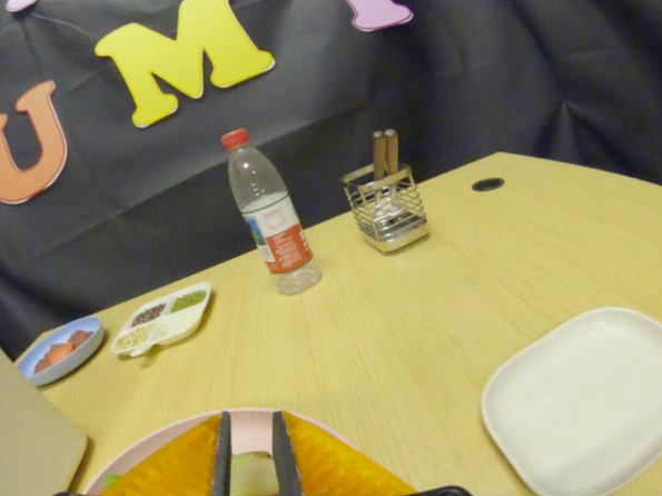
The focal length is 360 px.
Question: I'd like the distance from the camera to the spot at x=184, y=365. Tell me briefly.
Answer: Somewhere near 13.8 inches.

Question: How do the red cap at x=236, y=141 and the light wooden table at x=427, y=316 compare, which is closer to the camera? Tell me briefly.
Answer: I'd say the light wooden table.

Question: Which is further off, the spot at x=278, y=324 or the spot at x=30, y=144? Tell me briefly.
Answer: I'd go with the spot at x=30, y=144.

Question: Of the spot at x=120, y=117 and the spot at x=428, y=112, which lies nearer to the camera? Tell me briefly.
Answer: Looks like the spot at x=120, y=117.

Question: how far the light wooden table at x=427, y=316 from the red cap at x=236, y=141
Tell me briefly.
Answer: About 11.6 inches, straight-line.

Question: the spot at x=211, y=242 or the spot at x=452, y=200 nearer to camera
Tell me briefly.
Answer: The spot at x=452, y=200 is in front.

